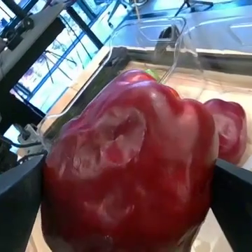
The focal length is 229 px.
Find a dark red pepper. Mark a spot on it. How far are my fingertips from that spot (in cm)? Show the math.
Where the fingertips would meet: at (127, 165), depth ≈ 10.9 cm
Dark red pepper: at (136, 161), depth ≈ 8.1 cm
Forward = object depth - fingertip depth = 8.1 - 10.9 = -2.8 cm
Right of the fingertips ≈ 0.0 cm
Down from the fingertips ≈ -0.6 cm
Distance = sqrt(forward^2 + right^2 + down^2) = sqrt((-2.8)^2 + 0.0^2 + (-0.6)^2) = 2.9 cm
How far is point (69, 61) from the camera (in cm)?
306.8
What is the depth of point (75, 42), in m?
3.07
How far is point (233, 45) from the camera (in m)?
0.34
